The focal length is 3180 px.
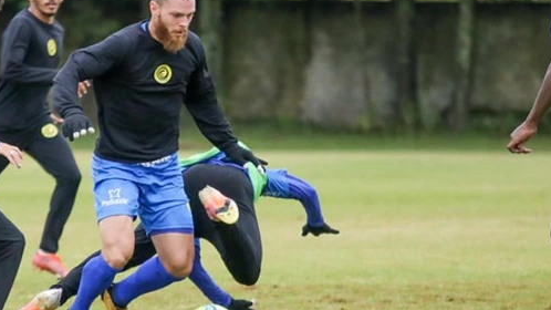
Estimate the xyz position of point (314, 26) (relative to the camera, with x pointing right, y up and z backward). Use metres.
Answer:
(0.89, 2.92, -72.18)

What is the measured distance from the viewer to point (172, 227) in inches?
675

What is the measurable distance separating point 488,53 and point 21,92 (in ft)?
155

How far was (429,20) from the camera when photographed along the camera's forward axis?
72477mm

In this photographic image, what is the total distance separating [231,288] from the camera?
23.1 metres

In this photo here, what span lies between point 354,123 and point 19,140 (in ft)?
155

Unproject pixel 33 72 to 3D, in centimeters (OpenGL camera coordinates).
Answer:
(-188, 64, -2473)

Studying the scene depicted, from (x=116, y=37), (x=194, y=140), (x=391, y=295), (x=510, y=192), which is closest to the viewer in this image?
(x=116, y=37)

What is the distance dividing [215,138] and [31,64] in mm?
7330

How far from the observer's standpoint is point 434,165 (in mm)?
50582

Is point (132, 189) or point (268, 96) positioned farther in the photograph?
point (268, 96)

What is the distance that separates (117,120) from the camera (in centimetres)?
1716

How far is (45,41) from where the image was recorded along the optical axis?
24977mm

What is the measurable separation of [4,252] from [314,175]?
2980 centimetres

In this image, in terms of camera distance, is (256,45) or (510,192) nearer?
(510,192)

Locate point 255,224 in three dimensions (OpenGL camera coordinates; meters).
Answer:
(-0.12, -0.40, -18.19)

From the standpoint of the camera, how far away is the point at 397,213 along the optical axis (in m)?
34.6

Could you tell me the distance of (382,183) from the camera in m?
43.0

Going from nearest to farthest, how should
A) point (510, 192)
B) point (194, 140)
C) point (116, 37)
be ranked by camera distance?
point (116, 37), point (510, 192), point (194, 140)

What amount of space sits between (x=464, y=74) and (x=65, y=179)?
4554 centimetres

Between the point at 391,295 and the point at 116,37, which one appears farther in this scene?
the point at 391,295

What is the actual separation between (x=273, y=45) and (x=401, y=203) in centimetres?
3554

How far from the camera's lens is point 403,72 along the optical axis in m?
71.4
